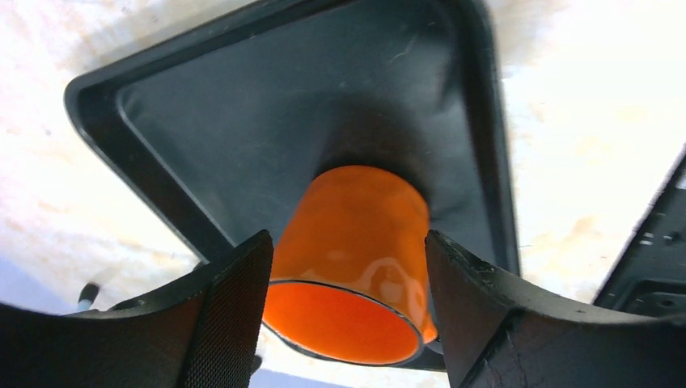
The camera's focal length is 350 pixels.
How far from the tips of my gripper is the orange cup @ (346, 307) in centimeters? No need to be exact. Number only. Answer: 8
The black tray @ (306, 86) on the left side of the tool? Answer: yes
How deep is the black tray @ (306, 86) relative to the fingertips, in the gripper's pointing direction in centimeters? No need to be exact. Number only. Answer: 8
